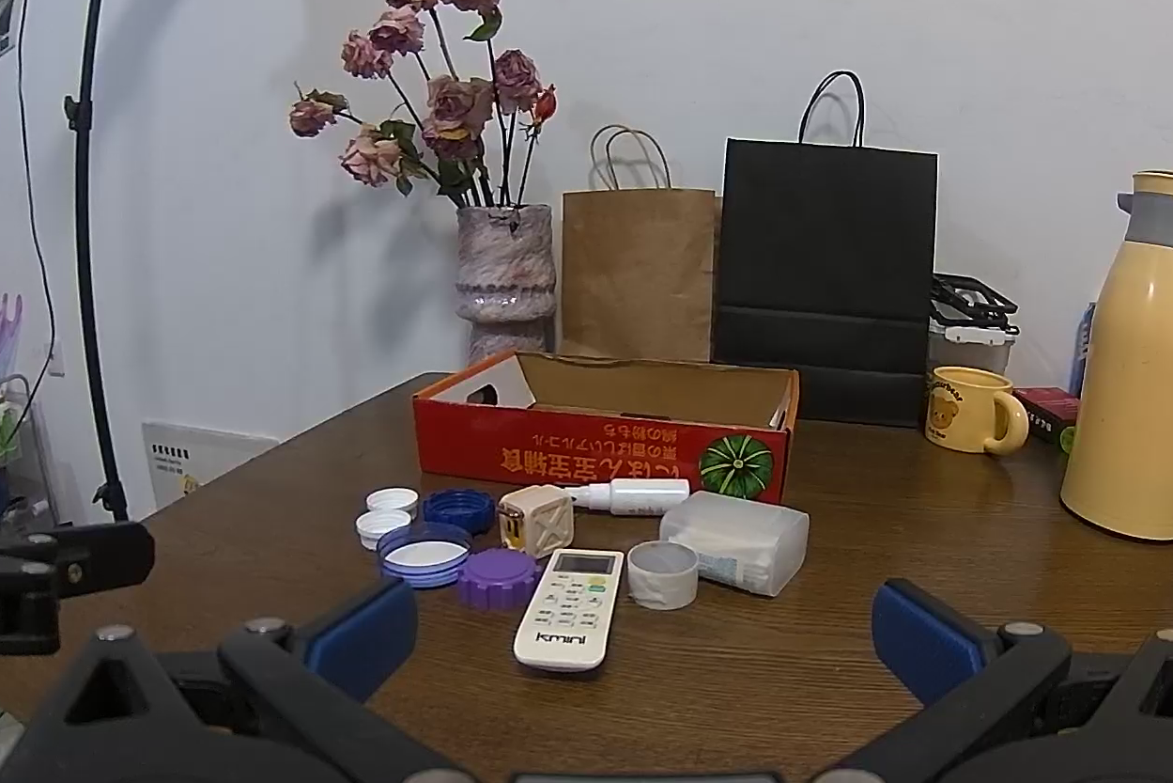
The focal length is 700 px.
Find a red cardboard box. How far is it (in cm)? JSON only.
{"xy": [559, 420], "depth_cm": 57.3}
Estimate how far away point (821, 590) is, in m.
0.443
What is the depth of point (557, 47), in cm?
87.6
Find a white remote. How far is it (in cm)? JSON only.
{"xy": [563, 628], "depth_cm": 35.8}
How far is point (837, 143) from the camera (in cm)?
84.7
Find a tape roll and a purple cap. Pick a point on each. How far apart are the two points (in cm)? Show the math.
Tape roll: pixel (663, 569), depth ≈ 43.3 cm
Purple cap: pixel (496, 577), depth ≈ 41.5 cm
Difference across the image ≈ 10.3 cm
Depth difference = 43.3 - 41.5 = 1.8 cm
Distance = sqrt(difference across the image^2 + depth difference^2) = sqrt(10.3^2 + 1.8^2) = 10.5 cm
